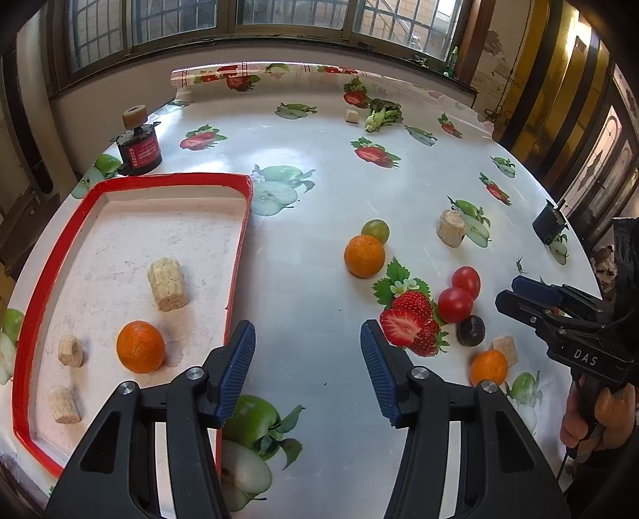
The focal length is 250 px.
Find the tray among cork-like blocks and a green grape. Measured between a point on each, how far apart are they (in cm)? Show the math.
Tray among cork-like blocks: pixel (206, 239), depth ≈ 21.0 cm
Green grape: pixel (375, 230), depth ≈ 21.4 cm
Difference across the image ≈ 15.3 cm
Depth difference = 21.4 − 21.0 = 0.4 cm
Straight-line distance = √(difference across the image² + depth difference²) = √(15.3² + 0.4²) = 15.3 cm
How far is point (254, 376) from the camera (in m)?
0.15
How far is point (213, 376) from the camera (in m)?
0.07
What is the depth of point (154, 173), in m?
0.27
